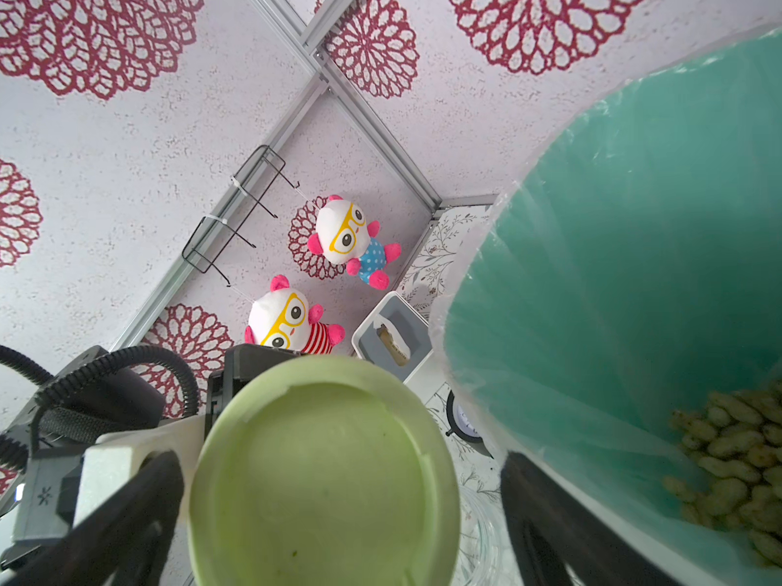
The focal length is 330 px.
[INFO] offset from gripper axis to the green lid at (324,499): left 0.6 centimetres / down 0.3 centimetres
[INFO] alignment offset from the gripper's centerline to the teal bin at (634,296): right 21.1 centimetres / down 2.5 centimetres
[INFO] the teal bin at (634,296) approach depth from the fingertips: 15.0 centimetres
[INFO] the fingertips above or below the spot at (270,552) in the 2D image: above
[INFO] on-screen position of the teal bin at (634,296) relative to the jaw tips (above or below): above
